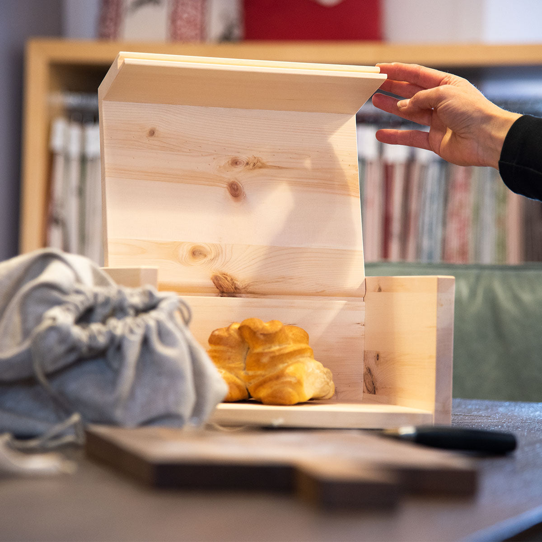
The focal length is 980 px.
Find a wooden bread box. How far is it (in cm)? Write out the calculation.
Location: (269, 226)
Opposite edges: (125, 52), (429, 421)
Size in pixels = √((429 − 125)² + (421 − 52)²) = 478 px
Real size ≈ 61.0 cm
Depth = focal length × real size ÷ size in pixels = 980 × 61.0 ÷ 478 = 125.1 cm
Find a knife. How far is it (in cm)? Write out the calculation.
Location: (455, 438)
Opposite edges: (379, 432), (516, 444)
Size in pixels = √((516 − 379)² + (444 − 432)²) = 138 px
Real size ≈ 12.8 cm
Depth = focal length × real size ÷ size in pixels = 980 × 12.8 ÷ 138 = 90.9 cm
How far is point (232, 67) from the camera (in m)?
1.160
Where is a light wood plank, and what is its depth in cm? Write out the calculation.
Location: (239, 84)
Opposite edges: (105, 80), (376, 89)
Size in pixels = √((376 − 105)² + (89 − 80)²) = 271 px
Real size ≈ 33.4 cm
Depth = focal length × real size ÷ size in pixels = 980 × 33.4 ÷ 271 = 120.8 cm
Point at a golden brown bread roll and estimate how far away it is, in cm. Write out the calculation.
Location: (269, 362)
Opposite edges: (208, 339), (334, 387)
Size in pixels = √((334 − 208)² + (387 − 339)²) = 135 px
Real size ≈ 15.6 cm
Depth = focal length × real size ÷ size in pixels = 980 × 15.6 ÷ 135 = 113.2 cm
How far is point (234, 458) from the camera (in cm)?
78.2
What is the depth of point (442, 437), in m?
0.920
